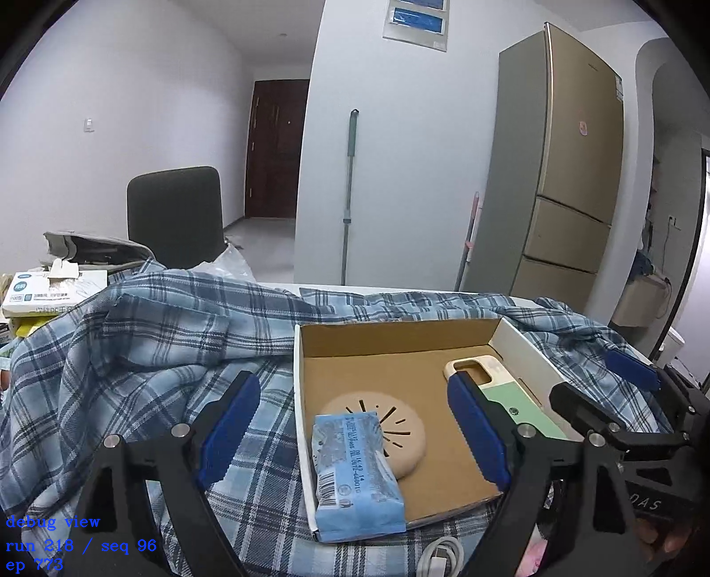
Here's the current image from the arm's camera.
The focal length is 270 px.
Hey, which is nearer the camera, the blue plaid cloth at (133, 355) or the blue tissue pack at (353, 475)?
Looking at the blue plaid cloth at (133, 355) and the blue tissue pack at (353, 475), what sits nearer the lens is the blue tissue pack.
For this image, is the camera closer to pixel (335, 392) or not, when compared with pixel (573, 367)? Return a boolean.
true
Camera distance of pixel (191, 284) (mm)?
Pixel (191, 284) lies at roughly 225 mm from the camera.
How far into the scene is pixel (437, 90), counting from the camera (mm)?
In camera coordinates, pixel (437, 90) has a depth of 1004 mm.
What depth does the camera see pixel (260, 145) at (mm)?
The estimated depth of pixel (260, 145) from the camera is 3309 mm.
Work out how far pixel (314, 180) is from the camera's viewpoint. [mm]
Relative to the camera, pixel (314, 180) sits at a depth of 1217 mm.
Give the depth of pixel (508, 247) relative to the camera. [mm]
From the viewpoint of this photo, pixel (508, 247) is 1033 mm away.
